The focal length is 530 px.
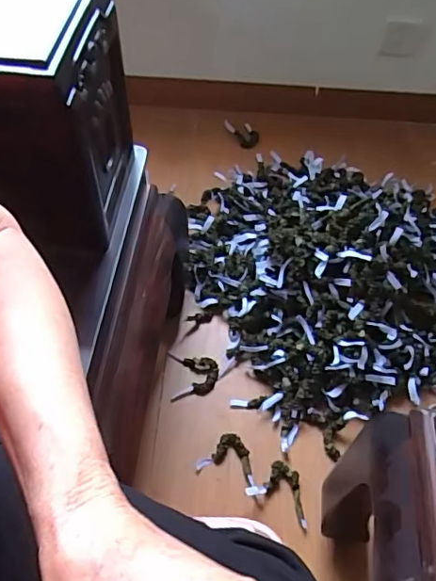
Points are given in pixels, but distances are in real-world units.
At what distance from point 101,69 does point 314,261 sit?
527mm

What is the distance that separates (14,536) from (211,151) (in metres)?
1.15

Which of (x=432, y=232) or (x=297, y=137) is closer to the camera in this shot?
(x=432, y=232)

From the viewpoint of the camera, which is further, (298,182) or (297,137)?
(297,137)

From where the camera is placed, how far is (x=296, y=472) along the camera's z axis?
0.90m

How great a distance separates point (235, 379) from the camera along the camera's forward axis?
3.306 ft

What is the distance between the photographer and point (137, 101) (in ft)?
4.42

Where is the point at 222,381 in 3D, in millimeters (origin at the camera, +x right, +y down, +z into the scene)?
(9, 172, 1006)

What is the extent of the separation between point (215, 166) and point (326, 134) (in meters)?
0.32

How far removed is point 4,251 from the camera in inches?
12.27

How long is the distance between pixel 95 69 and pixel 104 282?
0.26 metres

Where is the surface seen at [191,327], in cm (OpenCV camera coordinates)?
(-5.3, 7.3, 106.3)

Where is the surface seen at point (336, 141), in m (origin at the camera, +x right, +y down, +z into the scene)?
(0.317, -0.398, 1.394)

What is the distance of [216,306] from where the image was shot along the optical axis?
42.13 inches

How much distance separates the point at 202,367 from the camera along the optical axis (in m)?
1.01

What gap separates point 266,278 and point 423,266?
1.011 ft

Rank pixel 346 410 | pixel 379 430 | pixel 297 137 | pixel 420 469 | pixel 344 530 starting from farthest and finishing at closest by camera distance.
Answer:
pixel 297 137 → pixel 346 410 → pixel 344 530 → pixel 379 430 → pixel 420 469

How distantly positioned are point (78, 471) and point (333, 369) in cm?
76.9

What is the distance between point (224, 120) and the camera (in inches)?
53.76

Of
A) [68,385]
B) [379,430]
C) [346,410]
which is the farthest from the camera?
[346,410]

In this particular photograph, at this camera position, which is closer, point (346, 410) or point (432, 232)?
point (346, 410)

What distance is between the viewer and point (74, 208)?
1.970ft

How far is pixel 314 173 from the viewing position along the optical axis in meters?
1.21
